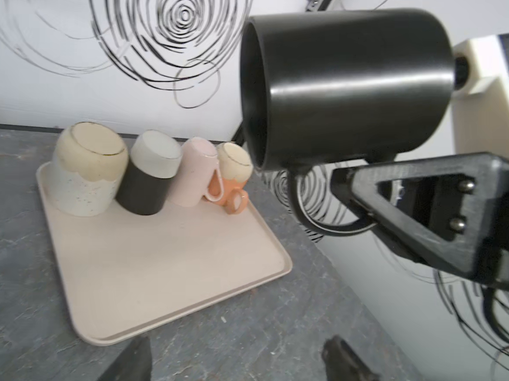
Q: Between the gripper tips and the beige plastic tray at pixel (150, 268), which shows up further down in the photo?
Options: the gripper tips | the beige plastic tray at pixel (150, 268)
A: the gripper tips
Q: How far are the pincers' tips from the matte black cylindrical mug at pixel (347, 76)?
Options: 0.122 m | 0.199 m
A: 0.122 m
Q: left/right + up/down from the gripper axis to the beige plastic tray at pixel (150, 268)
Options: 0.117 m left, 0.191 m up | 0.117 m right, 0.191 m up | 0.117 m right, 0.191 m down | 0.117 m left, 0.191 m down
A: 0.117 m left, 0.191 m down
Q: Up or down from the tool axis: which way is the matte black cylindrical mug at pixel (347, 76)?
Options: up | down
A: up
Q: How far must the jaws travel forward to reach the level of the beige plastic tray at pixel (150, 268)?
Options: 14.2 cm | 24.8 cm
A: 24.8 cm
